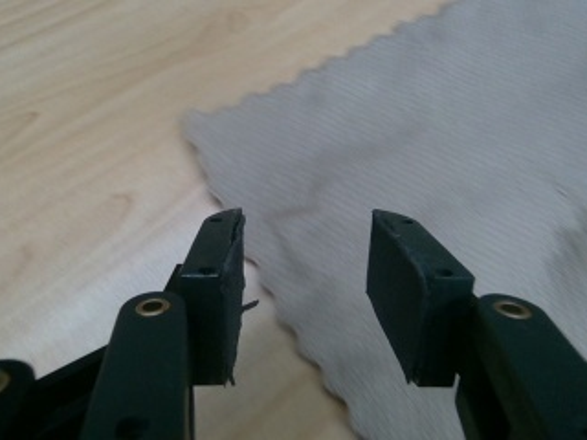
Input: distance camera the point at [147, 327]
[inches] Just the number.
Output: 2.5
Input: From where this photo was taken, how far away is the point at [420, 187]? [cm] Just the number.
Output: 16.4
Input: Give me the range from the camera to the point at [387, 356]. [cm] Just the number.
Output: 13.8
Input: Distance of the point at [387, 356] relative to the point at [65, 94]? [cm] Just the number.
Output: 17.9
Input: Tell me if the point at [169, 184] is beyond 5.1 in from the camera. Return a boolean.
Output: True
